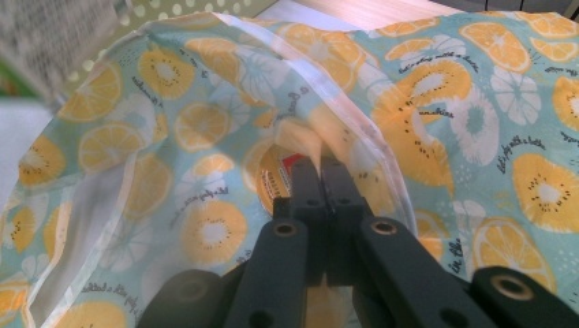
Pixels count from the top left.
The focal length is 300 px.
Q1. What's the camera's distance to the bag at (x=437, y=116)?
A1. Approx. 0.170 meters

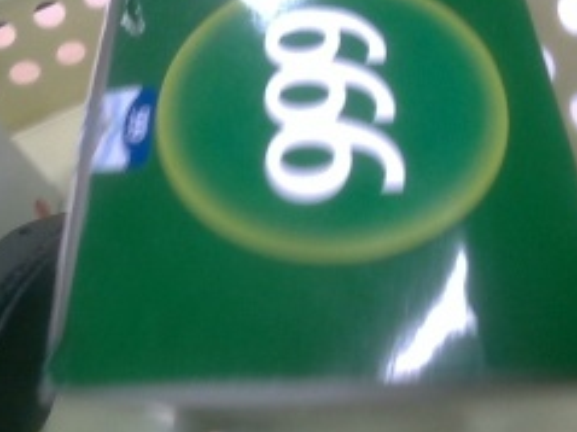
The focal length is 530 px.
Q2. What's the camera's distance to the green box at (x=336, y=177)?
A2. Approx. 0.076 meters

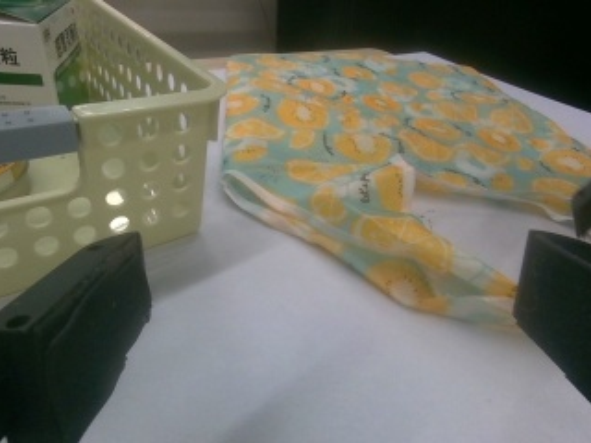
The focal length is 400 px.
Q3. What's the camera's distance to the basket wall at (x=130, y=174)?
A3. Approx. 0.171 meters

